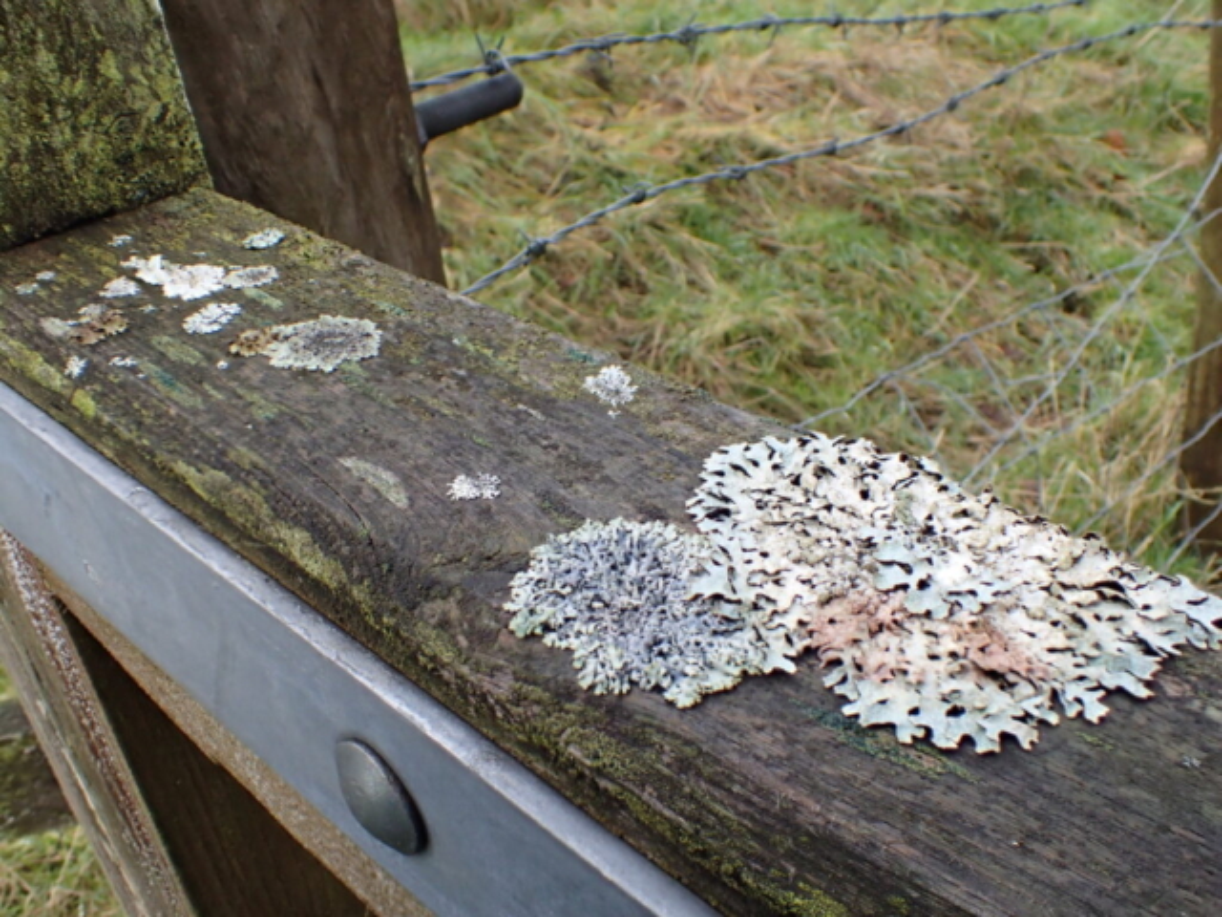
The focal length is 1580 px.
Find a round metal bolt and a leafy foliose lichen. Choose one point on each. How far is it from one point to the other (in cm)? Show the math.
Round metal bolt: at (379, 797), depth ≈ 33.1 cm
Leafy foliose lichen: at (636, 612), depth ≈ 31.2 cm
Difference in the image plane ≈ 6.7 cm
Depth difference = 33.1 - 31.2 = 1.9 cm
Total distance = √(difference in the image plane² + depth difference²) = √(6.7² + 1.9²) = 7.0 cm
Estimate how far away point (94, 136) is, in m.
0.46
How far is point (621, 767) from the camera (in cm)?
28.7
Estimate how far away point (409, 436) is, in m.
0.36
